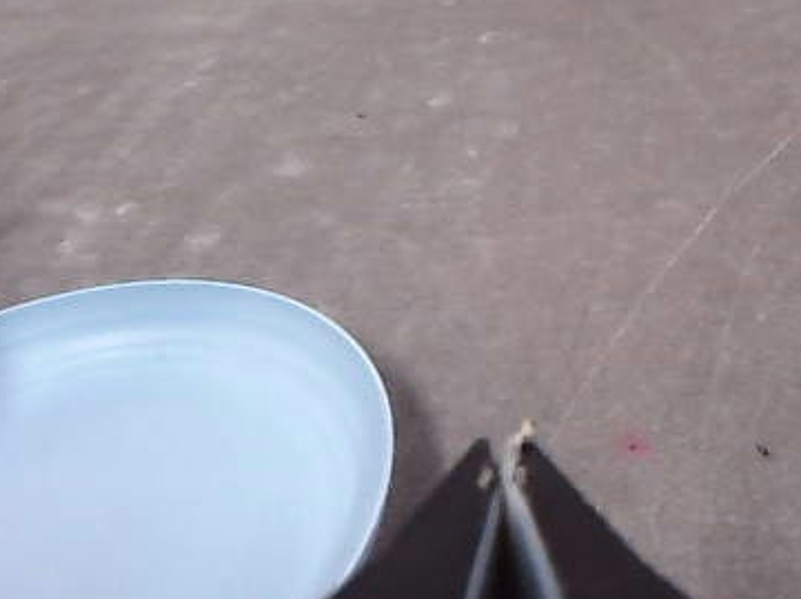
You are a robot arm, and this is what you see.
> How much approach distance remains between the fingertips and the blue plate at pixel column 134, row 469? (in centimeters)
15.0
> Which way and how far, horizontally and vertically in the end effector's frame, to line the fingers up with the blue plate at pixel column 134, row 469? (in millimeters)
left 113 / down 96
